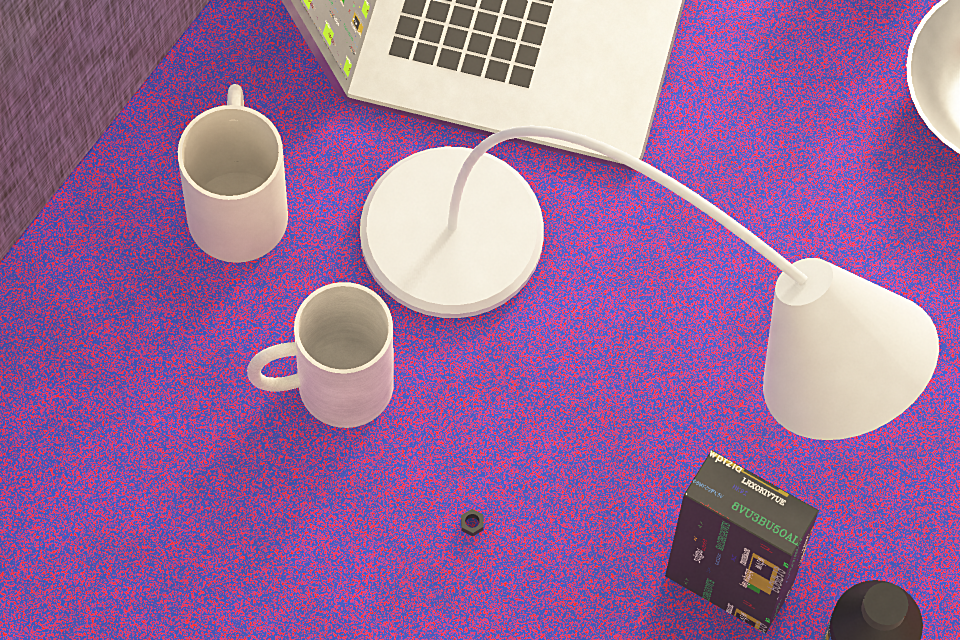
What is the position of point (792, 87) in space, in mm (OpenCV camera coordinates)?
(241, -179, 2510)

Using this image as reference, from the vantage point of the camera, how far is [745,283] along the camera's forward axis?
8.022 ft

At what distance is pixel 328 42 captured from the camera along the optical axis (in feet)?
8.00

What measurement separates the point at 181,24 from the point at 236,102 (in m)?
0.50

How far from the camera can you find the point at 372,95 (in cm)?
248.7

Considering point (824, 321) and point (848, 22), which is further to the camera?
point (848, 22)

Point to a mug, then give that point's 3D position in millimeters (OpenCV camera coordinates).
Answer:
(233, 168), at (-186, -114, 2461)

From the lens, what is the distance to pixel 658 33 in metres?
2.51

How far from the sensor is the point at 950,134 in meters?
2.48

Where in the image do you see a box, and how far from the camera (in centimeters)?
(739, 541), 221.0 centimeters

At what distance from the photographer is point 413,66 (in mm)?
2497

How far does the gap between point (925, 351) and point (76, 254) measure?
66.7 centimetres

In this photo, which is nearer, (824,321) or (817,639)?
(824,321)

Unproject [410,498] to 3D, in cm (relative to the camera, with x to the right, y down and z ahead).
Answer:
(-5.1, 13.0, 237.3)

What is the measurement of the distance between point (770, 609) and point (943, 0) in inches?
20.24

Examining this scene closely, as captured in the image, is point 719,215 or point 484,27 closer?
point 719,215

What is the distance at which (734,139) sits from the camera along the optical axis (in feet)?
8.18

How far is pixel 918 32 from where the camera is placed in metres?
2.48

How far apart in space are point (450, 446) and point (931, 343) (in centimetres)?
40.1
